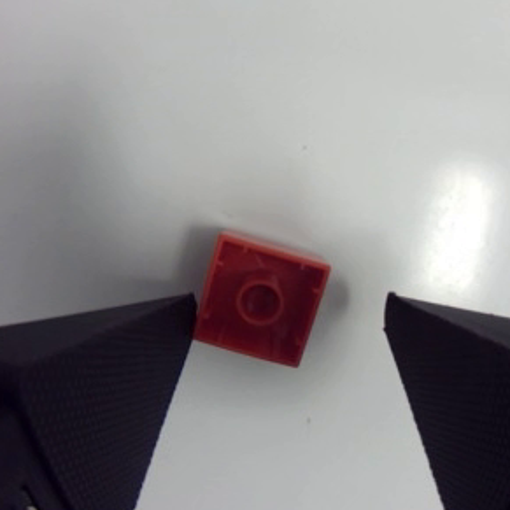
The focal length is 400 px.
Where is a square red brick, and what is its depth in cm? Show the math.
Pixel: (267, 281)
Edges: (206, 284), (315, 317)
Span in the image = √((315 − 206)² + (317 − 284)²) = 114 px
True span ≈ 3.3 cm
Depth = focal length × true span / span in the image = 400 × 3.3 / 114 = 11.6 cm
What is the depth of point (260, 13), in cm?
12.7
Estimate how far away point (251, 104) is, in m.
0.127
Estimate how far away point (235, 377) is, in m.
0.128
